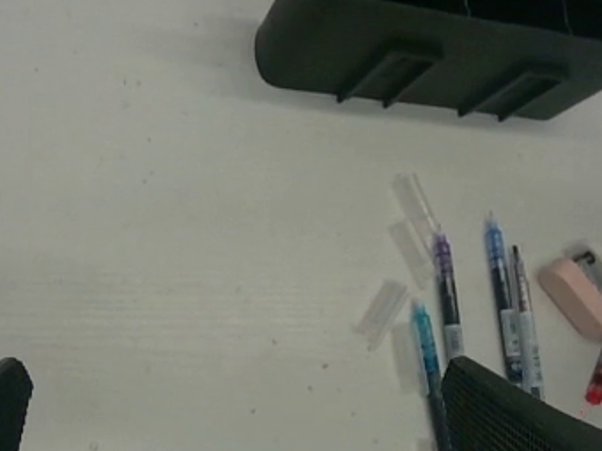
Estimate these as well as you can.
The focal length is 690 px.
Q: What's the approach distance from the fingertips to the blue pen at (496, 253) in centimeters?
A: 24 cm.
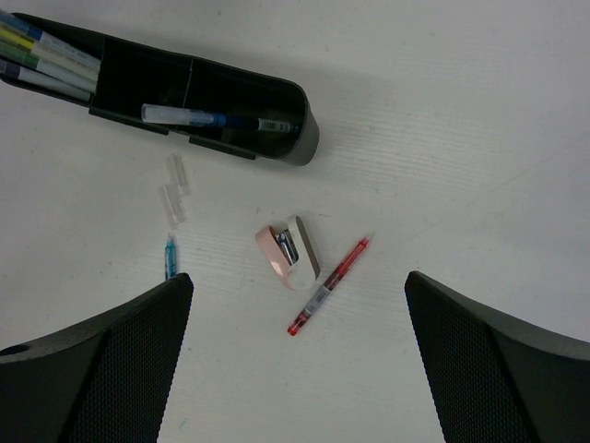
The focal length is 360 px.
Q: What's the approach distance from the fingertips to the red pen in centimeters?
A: 8 cm.
